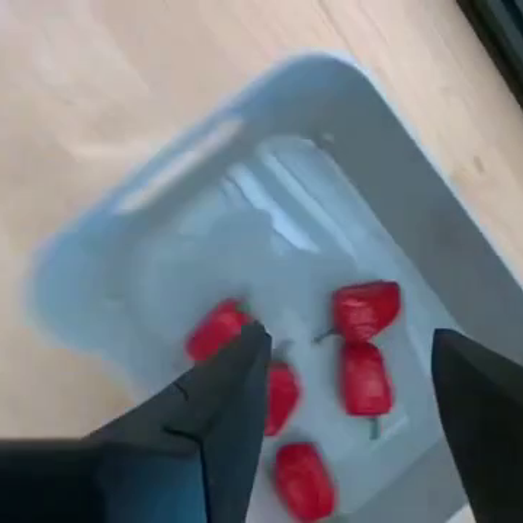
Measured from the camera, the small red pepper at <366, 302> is 230 mm away.
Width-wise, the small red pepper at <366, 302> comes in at 34 mm.
